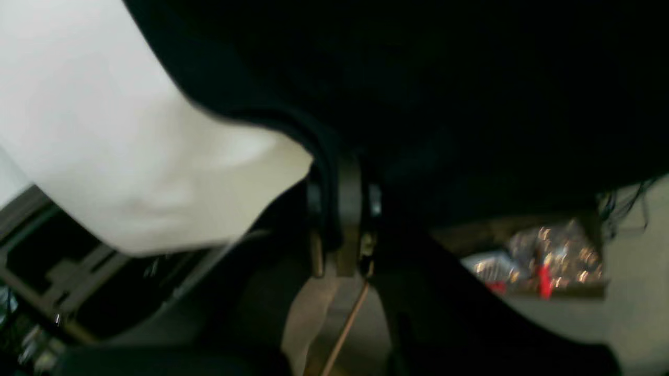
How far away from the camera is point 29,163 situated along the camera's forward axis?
10.76 inches

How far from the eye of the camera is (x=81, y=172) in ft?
0.855

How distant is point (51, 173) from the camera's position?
0.911 ft

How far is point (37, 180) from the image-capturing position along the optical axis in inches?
11.58
